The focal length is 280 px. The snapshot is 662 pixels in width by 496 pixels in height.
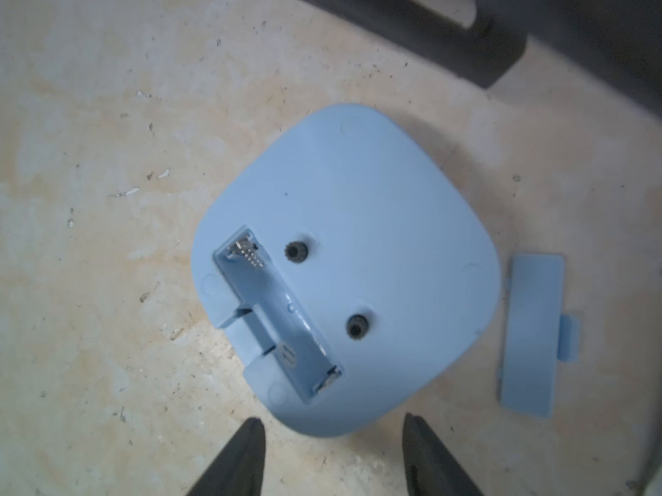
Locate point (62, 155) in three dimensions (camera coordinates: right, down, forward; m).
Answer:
(-0.152, -0.049, 0.163)

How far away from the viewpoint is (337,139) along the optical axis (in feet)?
0.294

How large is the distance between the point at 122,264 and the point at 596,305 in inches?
8.48

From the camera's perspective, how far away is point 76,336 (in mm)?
149

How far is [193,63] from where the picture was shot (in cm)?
15.1

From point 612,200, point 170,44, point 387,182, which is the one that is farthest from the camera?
point 170,44

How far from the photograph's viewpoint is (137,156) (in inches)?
6.00

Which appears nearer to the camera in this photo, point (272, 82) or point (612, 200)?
point (612, 200)

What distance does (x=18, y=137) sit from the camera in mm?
171

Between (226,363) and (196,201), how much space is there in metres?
0.076

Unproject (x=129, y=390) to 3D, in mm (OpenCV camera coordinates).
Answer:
(-103, 68, 139)

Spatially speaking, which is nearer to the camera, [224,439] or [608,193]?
[608,193]

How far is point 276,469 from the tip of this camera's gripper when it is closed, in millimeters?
53

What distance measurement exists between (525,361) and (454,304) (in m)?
0.055

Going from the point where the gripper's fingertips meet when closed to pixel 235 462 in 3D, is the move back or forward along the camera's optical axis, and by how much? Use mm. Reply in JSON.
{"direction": "back", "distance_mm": 23}

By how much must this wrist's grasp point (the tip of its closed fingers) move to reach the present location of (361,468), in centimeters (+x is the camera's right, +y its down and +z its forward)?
(1.1, 3.1, 2.1)

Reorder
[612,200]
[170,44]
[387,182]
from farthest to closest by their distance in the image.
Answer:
[170,44]
[612,200]
[387,182]

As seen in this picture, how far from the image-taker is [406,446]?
8.6 centimetres

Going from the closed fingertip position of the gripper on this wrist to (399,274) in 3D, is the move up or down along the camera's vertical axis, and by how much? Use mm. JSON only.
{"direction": "up", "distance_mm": 48}

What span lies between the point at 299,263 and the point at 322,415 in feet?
0.144

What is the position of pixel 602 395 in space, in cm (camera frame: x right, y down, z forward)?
(10.1, 5.1, 9.9)

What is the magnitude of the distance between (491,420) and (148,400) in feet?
0.517

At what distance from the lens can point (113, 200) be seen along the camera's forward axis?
0.153 metres

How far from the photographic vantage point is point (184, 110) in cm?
14.9

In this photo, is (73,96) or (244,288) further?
(73,96)

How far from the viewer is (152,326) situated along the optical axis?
0.140 m

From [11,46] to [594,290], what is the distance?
0.330 metres
